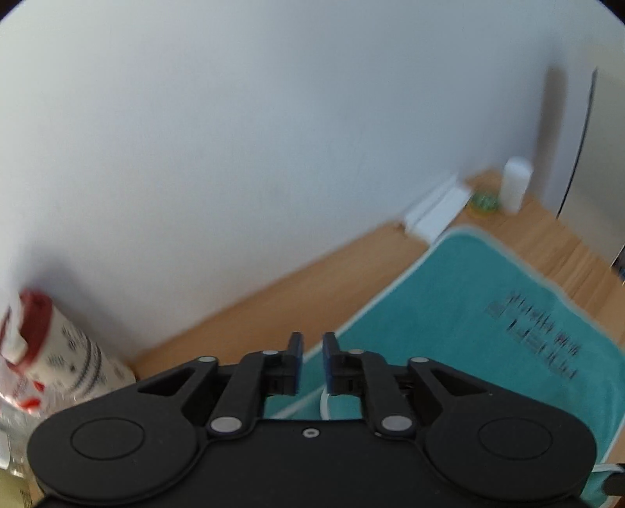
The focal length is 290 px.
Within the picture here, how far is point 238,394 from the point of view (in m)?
0.07

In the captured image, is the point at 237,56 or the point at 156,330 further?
the point at 156,330

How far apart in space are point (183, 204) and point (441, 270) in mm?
267

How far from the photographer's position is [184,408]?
6.1 cm

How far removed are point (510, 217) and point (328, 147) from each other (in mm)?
255

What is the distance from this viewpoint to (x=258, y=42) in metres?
0.18

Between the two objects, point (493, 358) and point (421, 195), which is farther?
point (421, 195)

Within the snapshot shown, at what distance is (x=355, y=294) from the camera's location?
31.5cm

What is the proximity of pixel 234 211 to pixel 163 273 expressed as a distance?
0.10m

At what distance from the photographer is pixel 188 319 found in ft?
1.08

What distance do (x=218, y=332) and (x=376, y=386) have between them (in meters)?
0.28

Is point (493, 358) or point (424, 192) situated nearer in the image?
point (493, 358)

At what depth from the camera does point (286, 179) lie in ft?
0.92

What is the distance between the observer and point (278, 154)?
0.26 metres

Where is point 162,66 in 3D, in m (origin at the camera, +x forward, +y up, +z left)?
(0.156, 0.143, 0.111)

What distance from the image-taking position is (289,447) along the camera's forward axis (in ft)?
0.17

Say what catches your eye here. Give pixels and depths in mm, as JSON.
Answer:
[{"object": "towel", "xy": [469, 312], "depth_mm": 258}]

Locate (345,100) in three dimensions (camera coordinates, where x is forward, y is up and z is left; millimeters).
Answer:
(248, 155, -29)
